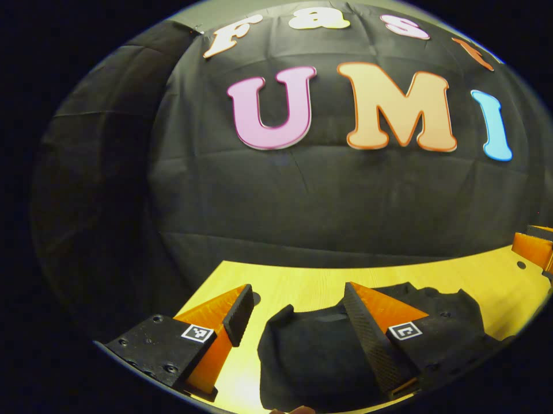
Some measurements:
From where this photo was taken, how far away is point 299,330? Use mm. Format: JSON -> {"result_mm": 234}
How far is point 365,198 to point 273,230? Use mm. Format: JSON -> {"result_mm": 304}
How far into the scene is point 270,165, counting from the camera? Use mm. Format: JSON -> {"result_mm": 534}
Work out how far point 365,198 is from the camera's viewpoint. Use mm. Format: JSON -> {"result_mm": 450}
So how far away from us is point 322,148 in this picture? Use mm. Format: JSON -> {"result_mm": 459}
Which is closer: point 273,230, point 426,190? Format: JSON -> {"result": "point 426,190"}
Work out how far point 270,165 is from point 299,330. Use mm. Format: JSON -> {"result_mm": 479}
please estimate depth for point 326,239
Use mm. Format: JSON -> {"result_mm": 524}
